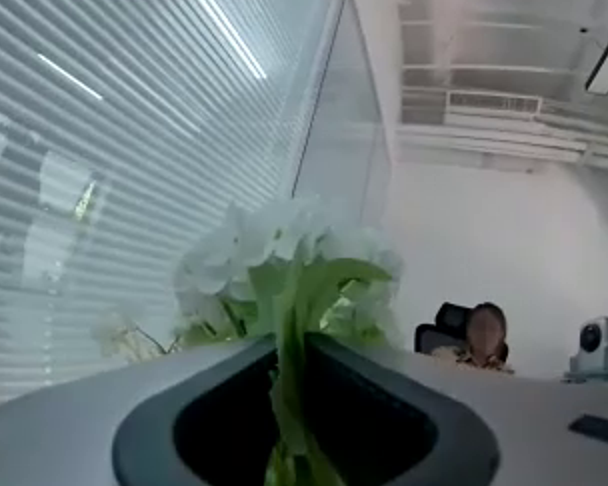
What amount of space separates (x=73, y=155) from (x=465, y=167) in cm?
361.7

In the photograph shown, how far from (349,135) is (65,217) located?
1.35 m

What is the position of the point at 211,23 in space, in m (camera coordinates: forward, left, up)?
(0.494, 0.189, 0.441)

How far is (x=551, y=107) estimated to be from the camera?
235.6 cm

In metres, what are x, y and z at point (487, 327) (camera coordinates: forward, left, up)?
(1.351, -0.878, -0.427)

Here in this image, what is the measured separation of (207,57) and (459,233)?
310.4 centimetres

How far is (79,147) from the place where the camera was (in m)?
0.34

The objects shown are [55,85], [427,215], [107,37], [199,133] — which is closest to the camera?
[55,85]

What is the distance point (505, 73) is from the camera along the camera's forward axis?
240.6cm

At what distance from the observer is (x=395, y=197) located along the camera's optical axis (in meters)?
3.30

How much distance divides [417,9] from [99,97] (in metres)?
2.84

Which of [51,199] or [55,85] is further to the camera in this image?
[51,199]

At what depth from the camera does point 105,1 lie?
29.5 cm

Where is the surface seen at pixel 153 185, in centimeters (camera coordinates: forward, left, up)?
(48.5, 26.4, 9.6)

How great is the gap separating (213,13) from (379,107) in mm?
1761

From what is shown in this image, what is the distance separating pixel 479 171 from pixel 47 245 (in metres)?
3.69

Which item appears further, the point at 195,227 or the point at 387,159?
the point at 387,159

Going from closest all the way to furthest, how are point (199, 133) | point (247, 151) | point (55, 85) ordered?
1. point (55, 85)
2. point (199, 133)
3. point (247, 151)

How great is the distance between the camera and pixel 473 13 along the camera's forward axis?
6.316ft

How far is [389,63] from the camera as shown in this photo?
83.07 inches

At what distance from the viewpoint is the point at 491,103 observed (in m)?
2.40

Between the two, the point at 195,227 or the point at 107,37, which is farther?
the point at 195,227

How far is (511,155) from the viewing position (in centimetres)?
274.2
